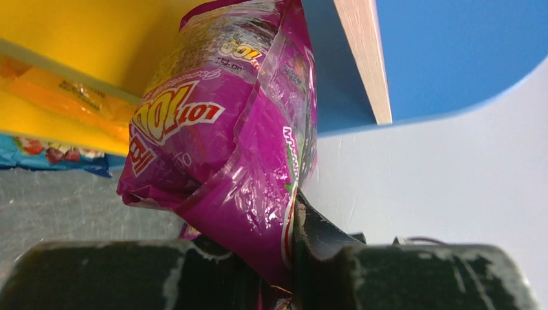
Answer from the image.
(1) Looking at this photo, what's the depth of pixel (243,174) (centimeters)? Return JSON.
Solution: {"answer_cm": 7.6}
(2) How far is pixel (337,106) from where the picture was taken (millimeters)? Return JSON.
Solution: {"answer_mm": 255}
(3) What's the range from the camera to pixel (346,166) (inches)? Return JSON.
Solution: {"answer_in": 33.5}
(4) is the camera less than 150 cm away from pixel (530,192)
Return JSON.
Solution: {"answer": true}
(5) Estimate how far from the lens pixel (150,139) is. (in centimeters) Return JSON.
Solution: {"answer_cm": 8.7}
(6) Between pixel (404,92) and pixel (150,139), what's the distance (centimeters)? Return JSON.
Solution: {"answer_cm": 21.3}
